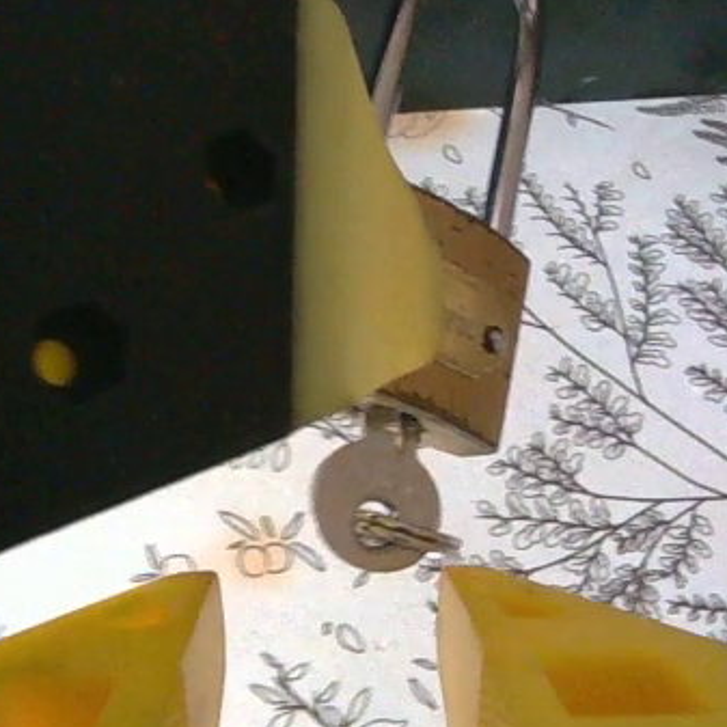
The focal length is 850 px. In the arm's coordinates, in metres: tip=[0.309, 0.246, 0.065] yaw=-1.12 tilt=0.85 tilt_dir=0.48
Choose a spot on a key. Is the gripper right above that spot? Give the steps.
Key: pixel (372, 510)
Going straight down, the gripper lands at: (338, 627)
Error right in the image ≈ 0.004 m
Error up in the image ≈ 0.010 m
Image right, in the arm's axes = (cos(yaw), sin(yaw)) = (cos(-1.12), sin(-1.12)) = (0.436, -0.900)
Image up, in the arm's axes = (-sin(yaw), cos(yaw)) = (0.900, 0.436)
Move = error right * image right + error up * image up = 0.004 * (0.436, -0.900) + 0.010 * (0.900, 0.436) = (0.011, 0.001) m
New position = tip + move = (0.309, 0.246) + (0.011, 0.001) = (0.320, 0.247) m
Distance to move = sqrt(0.011^2 + 0.001^2) = 0.011 m
Lined up (within 0.02 m)? 0.011 < 0.02, so yes
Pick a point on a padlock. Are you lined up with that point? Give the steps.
Padlock: pixel (462, 324)
Going straight down, the gripper lands at: (338, 627)
Error right in the image ≈ 0.016 m
Error up in the image ≈ 0.030 m
Image right, in the arm's axes = (cos(yaw), sin(yaw)) = (cos(-1.12), sin(-1.12)) = (0.436, -0.900)
Image up, in the arm's axes = (-sin(yaw), cos(yaw)) = (0.900, 0.436)
Move = error right * image right + error up * image up = 0.016 * (0.436, -0.900) + 0.030 * (0.900, 0.436) = (0.034, -0.001) m
New position = tip + move = (0.309, 0.246) + (0.034, -0.001) = (0.343, 0.245) m
Distance to move = sqrt(0.034^2 + (-0.001)^2) = 0.034 m
Lined up (within 0.02 m)? 0.034 >= 0.02, so no
